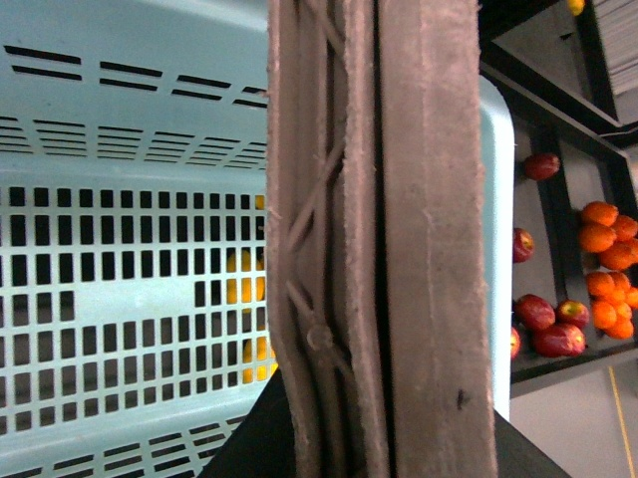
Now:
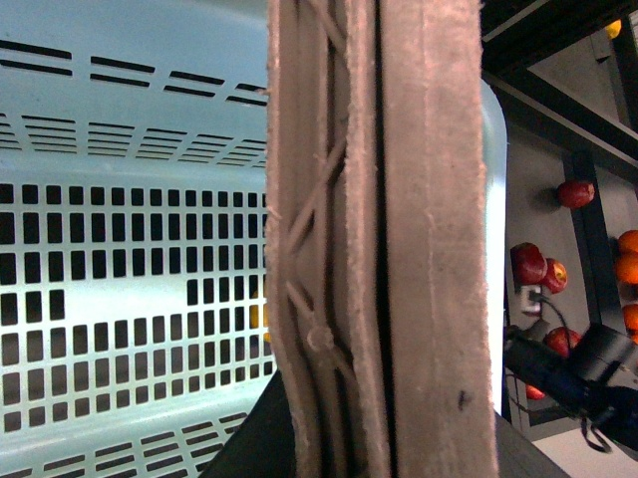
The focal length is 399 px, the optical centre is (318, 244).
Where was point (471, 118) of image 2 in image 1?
on the gripper
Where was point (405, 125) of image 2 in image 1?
moved
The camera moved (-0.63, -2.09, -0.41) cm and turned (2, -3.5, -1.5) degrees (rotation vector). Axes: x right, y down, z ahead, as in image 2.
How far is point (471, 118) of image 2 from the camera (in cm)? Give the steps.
In image 1: it moves with the camera, so can't triangulate
Estimated depth ≈ 6.7 cm
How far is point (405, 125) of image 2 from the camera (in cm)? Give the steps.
In image 1: it moved, so can't triangulate
Estimated depth ≈ 6.7 cm
